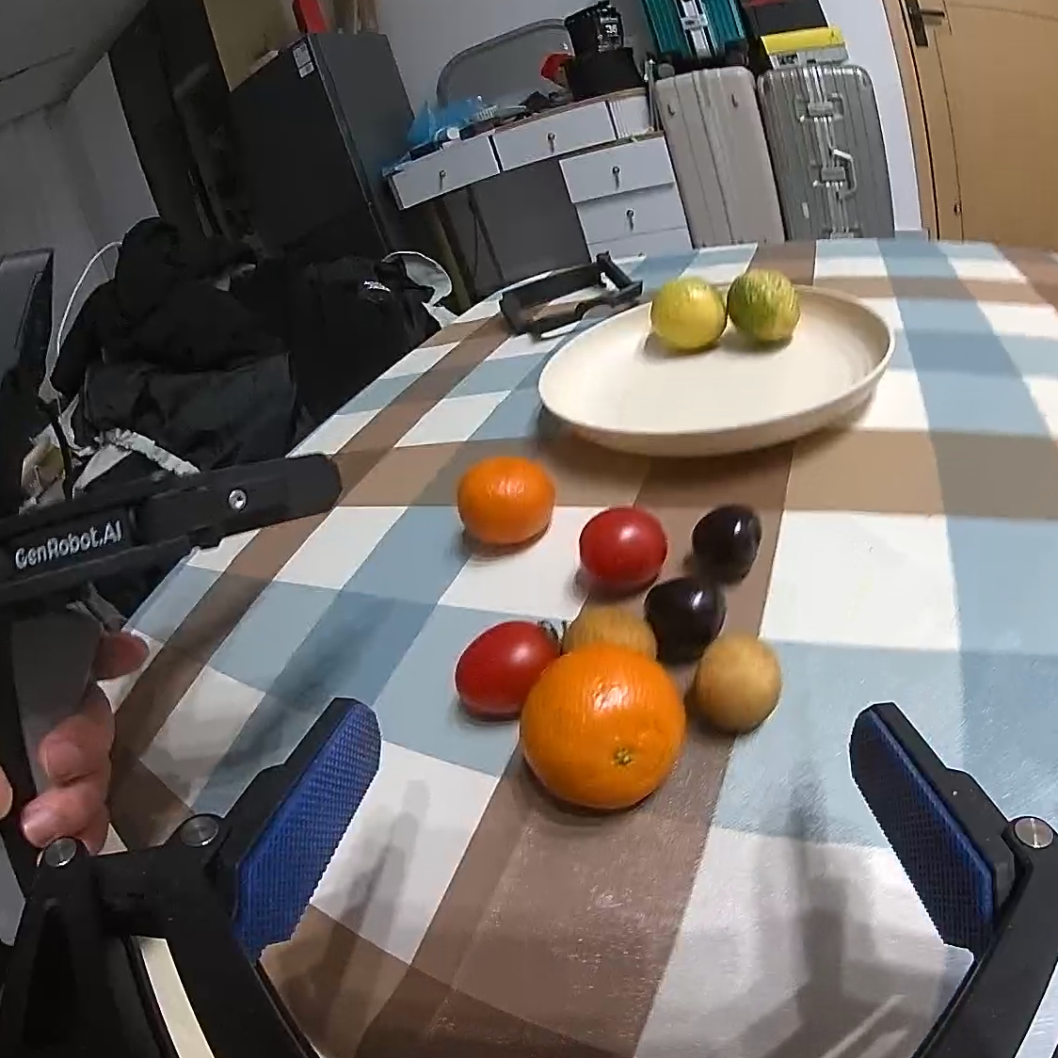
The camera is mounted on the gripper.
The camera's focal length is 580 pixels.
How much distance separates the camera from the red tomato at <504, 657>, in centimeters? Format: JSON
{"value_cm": 16.8}
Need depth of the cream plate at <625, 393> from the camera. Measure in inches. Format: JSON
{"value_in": 13.0}
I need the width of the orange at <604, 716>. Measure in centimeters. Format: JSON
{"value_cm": 3.9}
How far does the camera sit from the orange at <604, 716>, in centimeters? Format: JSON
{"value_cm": 12.9}
